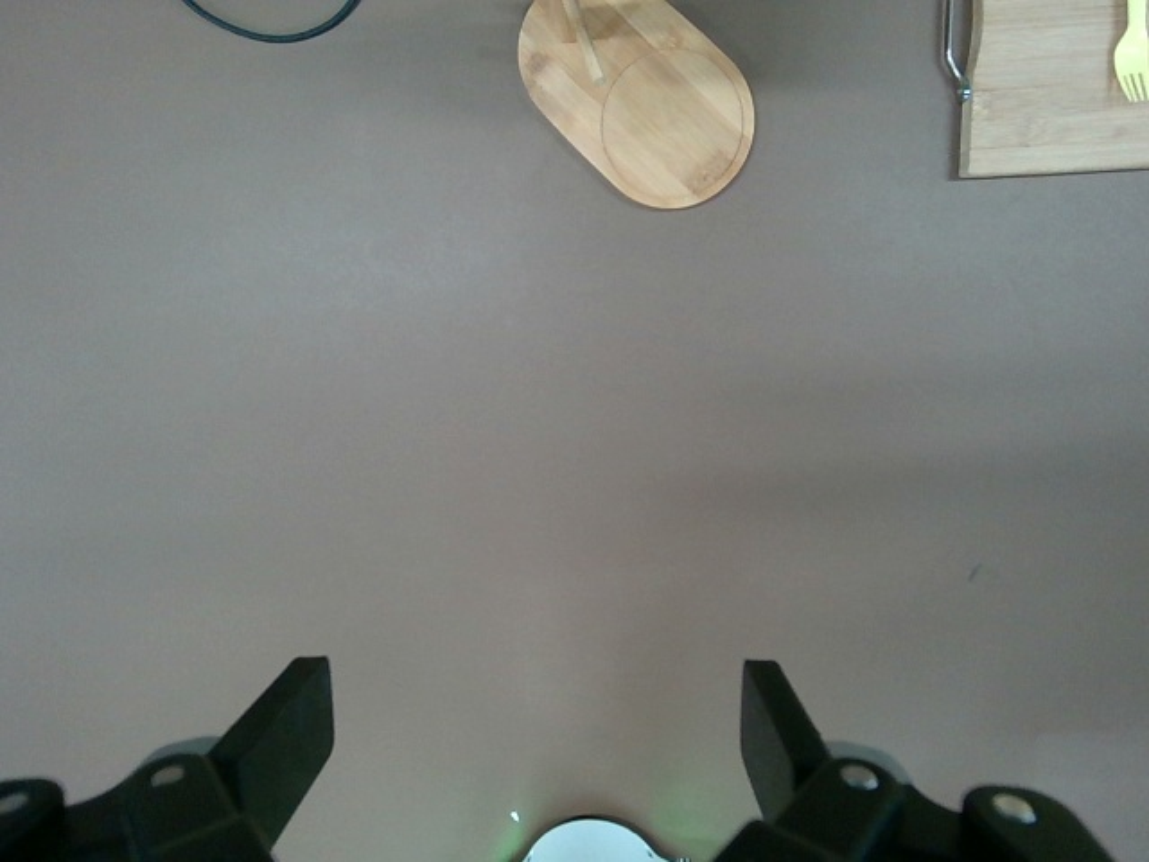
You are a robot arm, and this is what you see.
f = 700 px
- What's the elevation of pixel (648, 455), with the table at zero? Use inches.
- 0.0 inches
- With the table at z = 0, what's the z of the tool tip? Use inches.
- 19.0 inches
